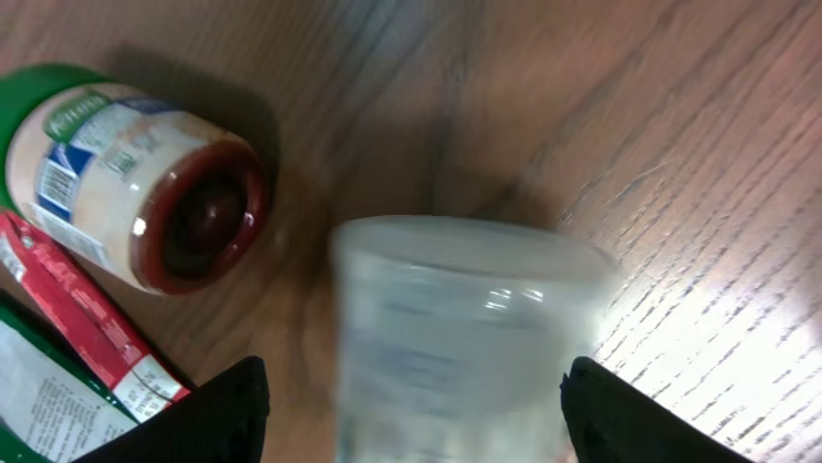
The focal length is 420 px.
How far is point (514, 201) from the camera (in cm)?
15.8
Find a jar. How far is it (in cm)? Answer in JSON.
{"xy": [135, 180], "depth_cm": 12.6}
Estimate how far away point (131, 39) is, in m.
0.20
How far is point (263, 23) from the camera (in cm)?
17.8
